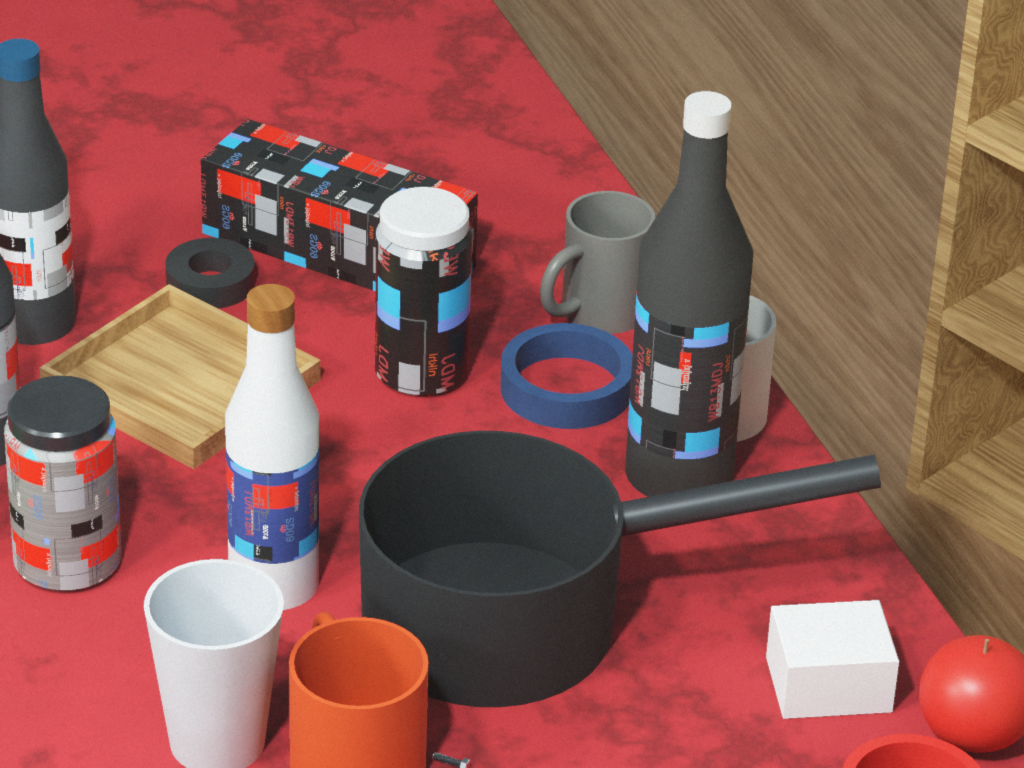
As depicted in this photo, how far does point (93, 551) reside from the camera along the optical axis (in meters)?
2.232

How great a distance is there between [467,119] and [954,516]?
0.912m

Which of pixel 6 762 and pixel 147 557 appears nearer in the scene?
pixel 6 762

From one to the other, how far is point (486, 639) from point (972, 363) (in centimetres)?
137.3

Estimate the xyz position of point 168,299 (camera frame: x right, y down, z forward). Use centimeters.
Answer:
(-25.3, -6.2, 250.6)

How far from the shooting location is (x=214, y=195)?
8.421ft

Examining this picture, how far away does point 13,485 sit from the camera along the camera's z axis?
221.0 cm

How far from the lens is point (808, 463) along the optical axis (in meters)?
2.388

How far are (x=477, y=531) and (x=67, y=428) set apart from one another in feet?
0.969

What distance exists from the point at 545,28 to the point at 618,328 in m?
1.724

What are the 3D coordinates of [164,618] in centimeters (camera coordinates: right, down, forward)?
(-21.4, 14.5, 209.9)

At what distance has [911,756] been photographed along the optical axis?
6.990 feet

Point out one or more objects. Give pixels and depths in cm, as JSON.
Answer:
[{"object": "mug", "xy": [599, 261], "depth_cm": 246.9}, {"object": "jar", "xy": [423, 291], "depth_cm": 237.5}]

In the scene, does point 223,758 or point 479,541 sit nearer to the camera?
point 223,758

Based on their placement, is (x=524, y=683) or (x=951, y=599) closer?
(x=524, y=683)

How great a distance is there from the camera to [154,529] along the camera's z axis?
230.6 cm

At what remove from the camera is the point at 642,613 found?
2252 mm

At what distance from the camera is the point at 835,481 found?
2.185m
